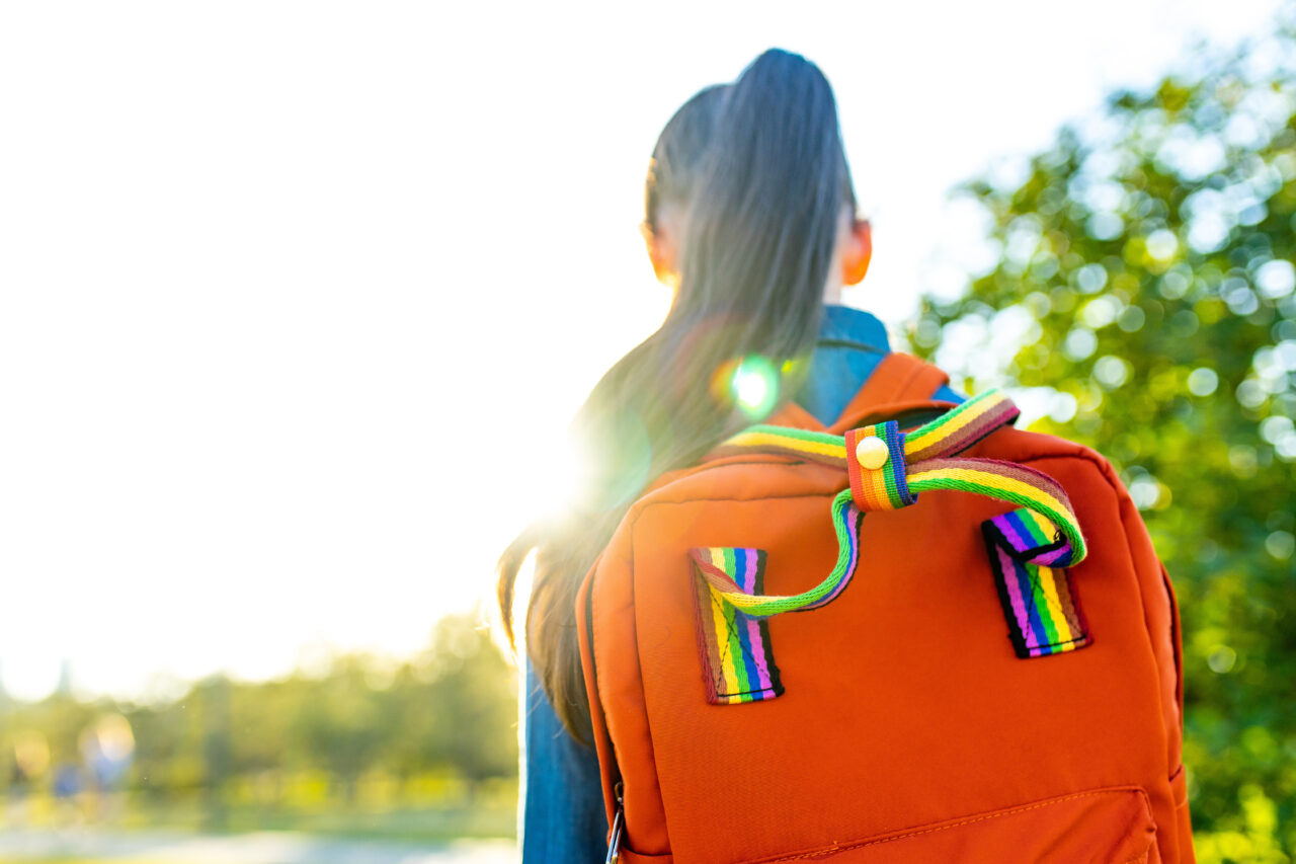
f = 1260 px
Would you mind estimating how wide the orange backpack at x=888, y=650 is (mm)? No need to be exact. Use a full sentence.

The width of the orange backpack at x=888, y=650 is 282 millimeters.

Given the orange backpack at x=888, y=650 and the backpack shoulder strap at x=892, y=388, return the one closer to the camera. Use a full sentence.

From the camera's viewpoint, the closer of the orange backpack at x=888, y=650 and the backpack shoulder strap at x=892, y=388 is the orange backpack.

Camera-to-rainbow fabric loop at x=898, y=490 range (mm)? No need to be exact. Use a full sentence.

The estimated depth of the rainbow fabric loop at x=898, y=490 from the camera is 582 millimeters.

